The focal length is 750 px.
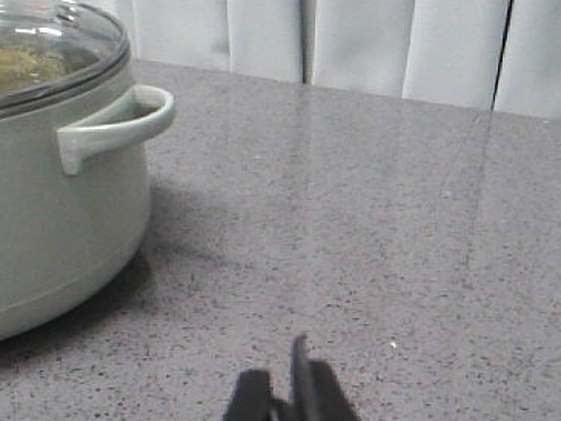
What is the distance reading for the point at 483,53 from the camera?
745mm

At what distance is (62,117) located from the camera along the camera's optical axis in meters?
0.362

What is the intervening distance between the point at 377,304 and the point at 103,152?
0.606 feet

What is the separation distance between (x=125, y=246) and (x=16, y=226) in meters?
0.082

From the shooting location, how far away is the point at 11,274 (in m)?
0.372

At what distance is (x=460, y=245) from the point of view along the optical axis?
0.524m

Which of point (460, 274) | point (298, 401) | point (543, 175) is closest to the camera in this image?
point (298, 401)

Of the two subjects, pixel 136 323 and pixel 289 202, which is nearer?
pixel 136 323

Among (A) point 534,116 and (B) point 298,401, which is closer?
(B) point 298,401

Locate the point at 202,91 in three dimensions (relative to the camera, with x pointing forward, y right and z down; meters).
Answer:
(0.789, -0.082, -0.124)

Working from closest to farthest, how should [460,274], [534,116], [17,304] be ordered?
[17,304] < [460,274] < [534,116]

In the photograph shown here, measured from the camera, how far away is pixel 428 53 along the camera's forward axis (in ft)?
2.510

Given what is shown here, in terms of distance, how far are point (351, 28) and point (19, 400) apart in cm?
54.1

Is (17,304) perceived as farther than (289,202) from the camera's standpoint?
No

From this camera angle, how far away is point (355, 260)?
500 mm

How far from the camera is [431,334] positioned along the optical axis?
0.431 metres

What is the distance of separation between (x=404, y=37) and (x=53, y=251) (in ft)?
1.660

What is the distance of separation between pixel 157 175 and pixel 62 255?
224 millimetres

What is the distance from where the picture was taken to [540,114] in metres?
0.754

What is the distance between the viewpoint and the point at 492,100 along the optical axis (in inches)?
30.09

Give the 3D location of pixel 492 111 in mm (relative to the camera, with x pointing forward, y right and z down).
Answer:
(764, 213, -99)

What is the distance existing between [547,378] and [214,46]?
56.6 cm

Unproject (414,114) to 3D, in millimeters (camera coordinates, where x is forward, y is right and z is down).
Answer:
(749, 132, -95)
